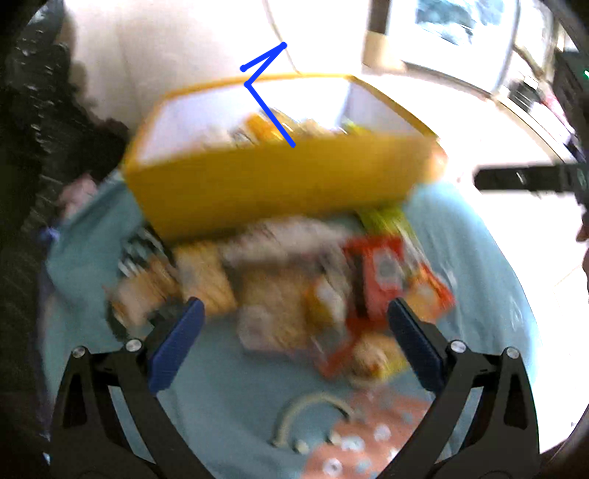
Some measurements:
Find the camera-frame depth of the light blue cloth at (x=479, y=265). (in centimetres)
22.5 cm
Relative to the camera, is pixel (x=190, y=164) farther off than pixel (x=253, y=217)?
No
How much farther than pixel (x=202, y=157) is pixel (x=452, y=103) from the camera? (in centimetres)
36.1 cm
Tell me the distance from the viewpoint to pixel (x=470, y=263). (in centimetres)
22.8 cm
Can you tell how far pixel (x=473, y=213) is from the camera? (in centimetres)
28.1 cm
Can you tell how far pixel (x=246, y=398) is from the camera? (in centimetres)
14.7 cm
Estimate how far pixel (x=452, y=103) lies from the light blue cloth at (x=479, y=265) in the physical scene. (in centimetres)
60.7 cm
